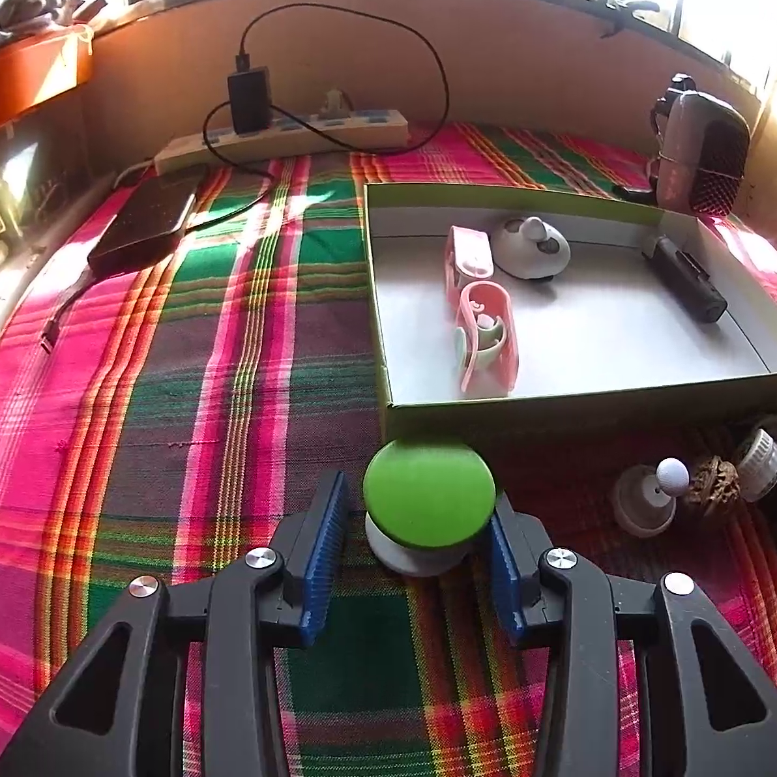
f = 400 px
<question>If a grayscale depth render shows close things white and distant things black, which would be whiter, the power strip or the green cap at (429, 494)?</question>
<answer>the green cap</answer>
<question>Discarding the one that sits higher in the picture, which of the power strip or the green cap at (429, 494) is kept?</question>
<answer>the green cap</answer>
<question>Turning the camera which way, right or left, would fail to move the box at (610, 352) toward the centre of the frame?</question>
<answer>left</answer>
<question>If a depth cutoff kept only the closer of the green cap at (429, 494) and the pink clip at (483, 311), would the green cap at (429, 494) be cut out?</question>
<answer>no</answer>
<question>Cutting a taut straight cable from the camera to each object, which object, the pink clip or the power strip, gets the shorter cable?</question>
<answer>the pink clip</answer>
